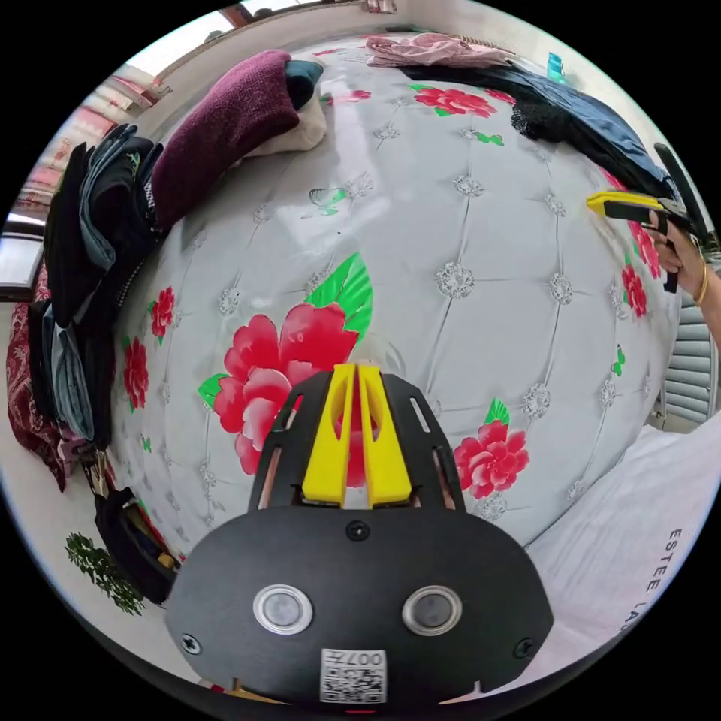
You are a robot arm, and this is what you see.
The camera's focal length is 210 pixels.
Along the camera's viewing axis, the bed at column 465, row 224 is 15 centimetres out.
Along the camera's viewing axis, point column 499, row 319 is 15 centimetres out.
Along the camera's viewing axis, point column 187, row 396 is 21 centimetres out.
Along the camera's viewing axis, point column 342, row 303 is 17 centimetres out.
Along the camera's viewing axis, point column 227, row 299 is 20 centimetres out.
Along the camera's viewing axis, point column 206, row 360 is 20 centimetres out.
